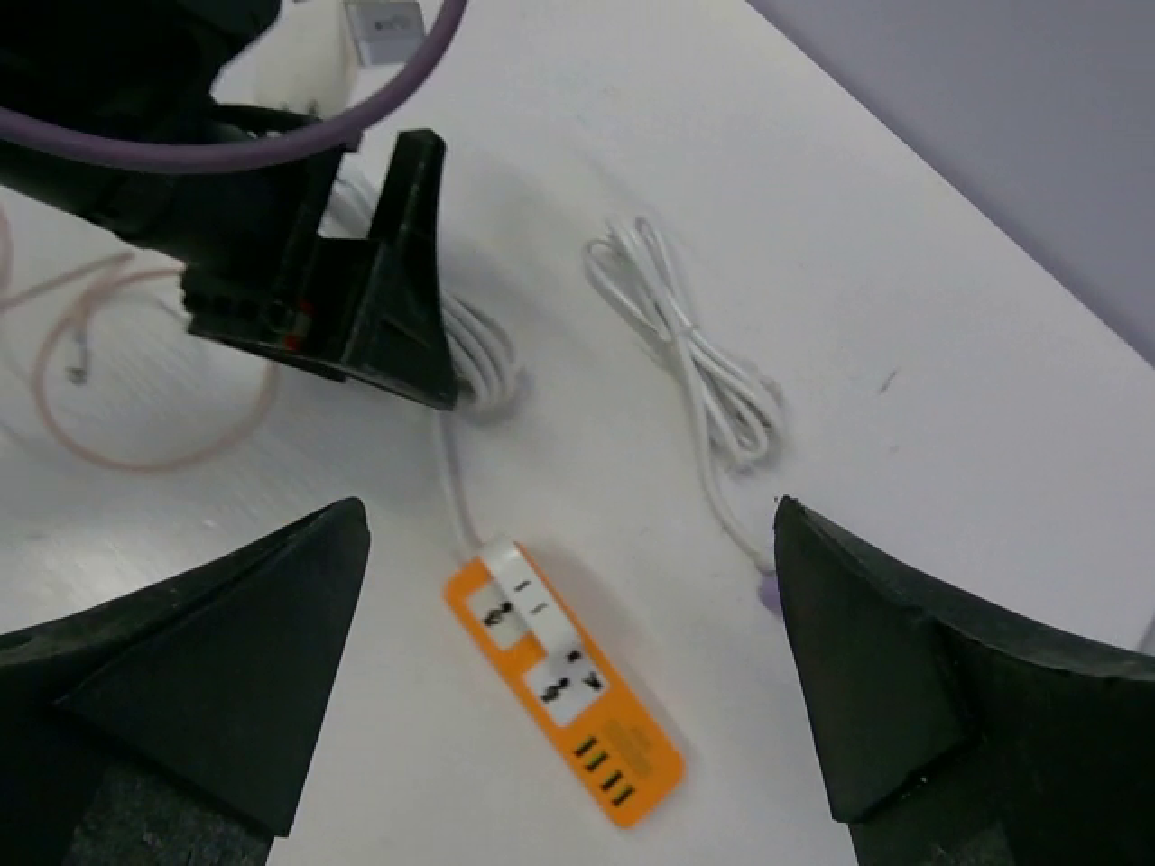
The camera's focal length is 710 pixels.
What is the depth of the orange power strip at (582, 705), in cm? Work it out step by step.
True size ≈ 15.8 cm
Opposite edges: (473, 561), (657, 804)
Size in pixels = √((657 − 473)² + (804 − 561)²) = 305 px
Depth = focal length × true size ÷ size in pixels = 710 × 15.8 ÷ 305 = 36.8 cm
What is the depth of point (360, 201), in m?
0.43
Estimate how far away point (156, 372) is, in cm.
39.7
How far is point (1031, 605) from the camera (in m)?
0.47
